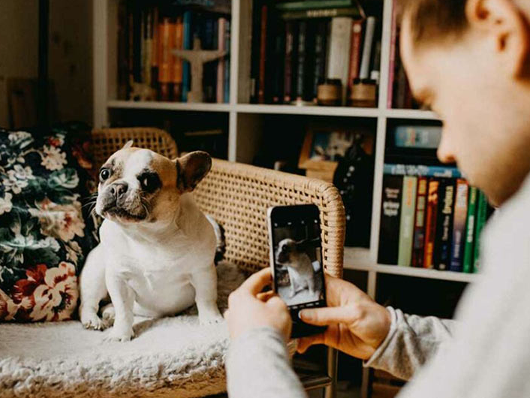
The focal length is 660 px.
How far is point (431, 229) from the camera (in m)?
1.69
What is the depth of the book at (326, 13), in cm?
179.4
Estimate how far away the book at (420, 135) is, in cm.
166.4
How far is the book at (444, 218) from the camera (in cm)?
168.3
